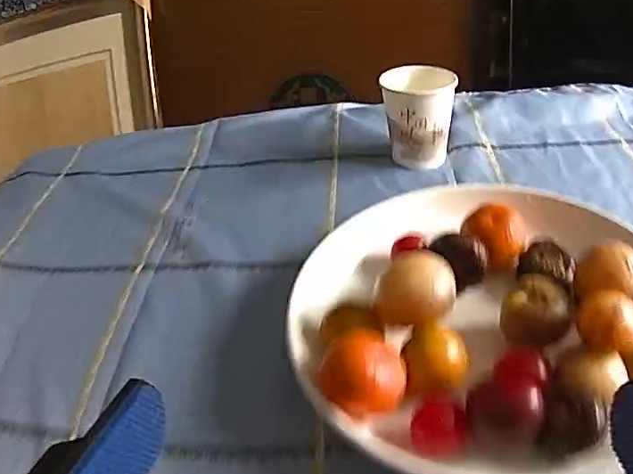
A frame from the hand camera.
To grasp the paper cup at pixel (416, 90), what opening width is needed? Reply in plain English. It's about 5.9 centimetres across.
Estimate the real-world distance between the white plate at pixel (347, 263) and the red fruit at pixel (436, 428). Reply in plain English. Just about 14.9 centimetres.
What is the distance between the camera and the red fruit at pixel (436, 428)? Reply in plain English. It's 26.0 centimetres away.
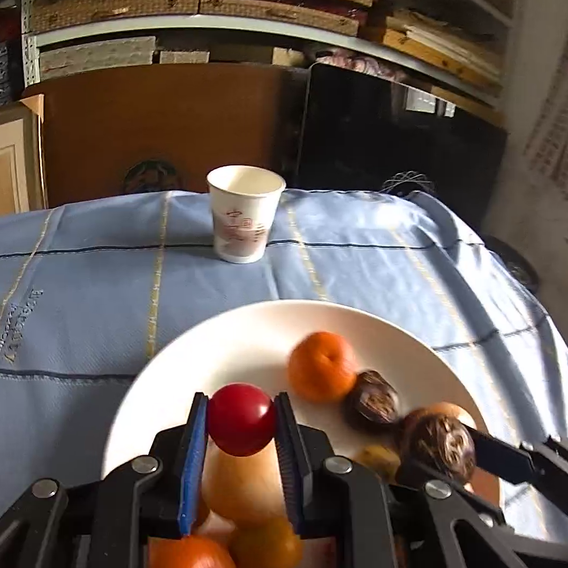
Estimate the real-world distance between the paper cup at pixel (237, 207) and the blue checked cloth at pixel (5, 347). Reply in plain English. Just about 24.4 centimetres.
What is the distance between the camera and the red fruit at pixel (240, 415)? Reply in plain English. It's 11.3 centimetres away.
